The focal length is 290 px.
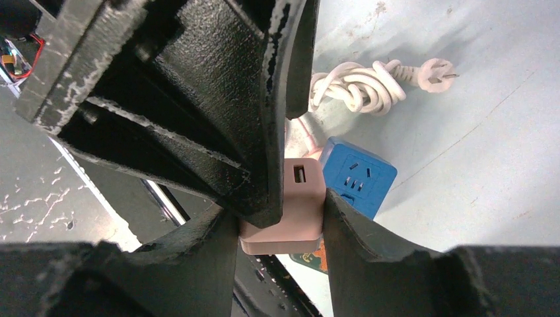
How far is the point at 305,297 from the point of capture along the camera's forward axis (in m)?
0.372

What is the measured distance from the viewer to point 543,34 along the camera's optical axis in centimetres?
29.1

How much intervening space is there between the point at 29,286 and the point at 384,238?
7.5 cm

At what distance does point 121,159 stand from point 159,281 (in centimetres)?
4.6

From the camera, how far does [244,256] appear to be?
1.197 feet

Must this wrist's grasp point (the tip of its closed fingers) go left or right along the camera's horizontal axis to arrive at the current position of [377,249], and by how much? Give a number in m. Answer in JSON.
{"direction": "right", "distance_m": 0.024}

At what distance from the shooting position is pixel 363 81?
0.917ft

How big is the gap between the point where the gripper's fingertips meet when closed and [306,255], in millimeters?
132

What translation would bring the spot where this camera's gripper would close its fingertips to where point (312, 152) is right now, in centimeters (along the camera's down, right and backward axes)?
(-2.6, 3.5, -18.5)

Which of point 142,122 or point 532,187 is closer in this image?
point 142,122

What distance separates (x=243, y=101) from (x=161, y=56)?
2.2cm

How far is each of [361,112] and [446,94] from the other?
93 mm

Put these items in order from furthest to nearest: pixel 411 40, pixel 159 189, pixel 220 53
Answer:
pixel 159 189 → pixel 411 40 → pixel 220 53

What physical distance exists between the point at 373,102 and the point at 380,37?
0.080m

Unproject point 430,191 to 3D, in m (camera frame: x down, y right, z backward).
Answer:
(0.038, 0.171, -0.328)

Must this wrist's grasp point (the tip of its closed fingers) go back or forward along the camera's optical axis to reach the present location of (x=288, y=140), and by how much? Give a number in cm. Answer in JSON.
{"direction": "forward", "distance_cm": 18.7}

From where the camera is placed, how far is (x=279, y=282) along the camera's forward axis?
366mm

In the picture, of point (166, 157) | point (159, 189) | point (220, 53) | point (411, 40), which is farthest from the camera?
point (159, 189)

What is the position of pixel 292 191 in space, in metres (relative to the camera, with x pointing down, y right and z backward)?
(0.014, 0.004, -0.121)

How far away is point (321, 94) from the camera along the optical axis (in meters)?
0.280

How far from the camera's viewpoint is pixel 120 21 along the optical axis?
0.050 meters

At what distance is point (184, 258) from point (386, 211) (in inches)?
12.30

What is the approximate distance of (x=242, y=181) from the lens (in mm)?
96

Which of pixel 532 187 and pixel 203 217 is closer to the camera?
pixel 203 217

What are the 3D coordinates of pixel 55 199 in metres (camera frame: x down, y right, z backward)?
(0.054, -0.307, -0.379)

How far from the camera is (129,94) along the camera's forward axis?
0.070 meters

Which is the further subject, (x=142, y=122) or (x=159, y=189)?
(x=159, y=189)
